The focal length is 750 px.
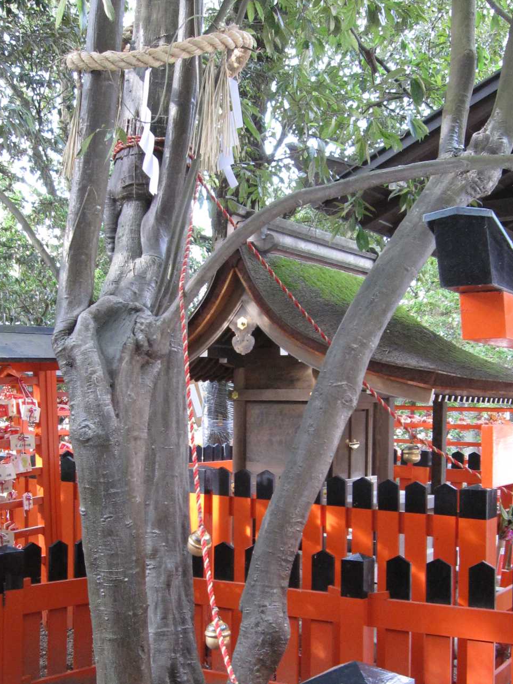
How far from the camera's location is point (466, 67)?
342cm

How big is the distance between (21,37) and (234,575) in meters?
5.13

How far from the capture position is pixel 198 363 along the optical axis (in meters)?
6.33

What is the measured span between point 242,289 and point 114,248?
228 cm

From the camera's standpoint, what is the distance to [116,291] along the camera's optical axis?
262 centimetres

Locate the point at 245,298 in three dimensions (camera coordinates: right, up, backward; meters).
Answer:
(-0.08, 0.28, -5.05)

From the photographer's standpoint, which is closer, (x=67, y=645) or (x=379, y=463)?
(x=67, y=645)

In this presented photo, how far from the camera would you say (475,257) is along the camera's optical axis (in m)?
1.48

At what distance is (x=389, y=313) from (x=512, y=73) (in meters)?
1.14

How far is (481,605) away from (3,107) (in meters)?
5.76

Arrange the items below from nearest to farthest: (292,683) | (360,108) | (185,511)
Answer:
(185,511), (292,683), (360,108)

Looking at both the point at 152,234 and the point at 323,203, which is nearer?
the point at 152,234

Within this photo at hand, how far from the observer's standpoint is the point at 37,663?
12.3ft

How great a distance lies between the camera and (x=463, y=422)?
18941 mm

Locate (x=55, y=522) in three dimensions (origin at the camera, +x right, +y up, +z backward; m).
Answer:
(-1.70, -1.53, -6.18)

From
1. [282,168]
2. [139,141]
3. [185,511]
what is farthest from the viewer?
[282,168]

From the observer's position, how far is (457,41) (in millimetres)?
3476

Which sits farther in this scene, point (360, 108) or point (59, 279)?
point (360, 108)

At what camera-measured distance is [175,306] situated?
259 cm

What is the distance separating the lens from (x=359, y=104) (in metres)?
5.43

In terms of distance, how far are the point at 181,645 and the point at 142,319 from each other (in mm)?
1401

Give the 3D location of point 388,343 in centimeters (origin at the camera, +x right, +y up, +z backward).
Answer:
(96, -2, -559)

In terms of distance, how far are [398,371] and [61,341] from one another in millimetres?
2909
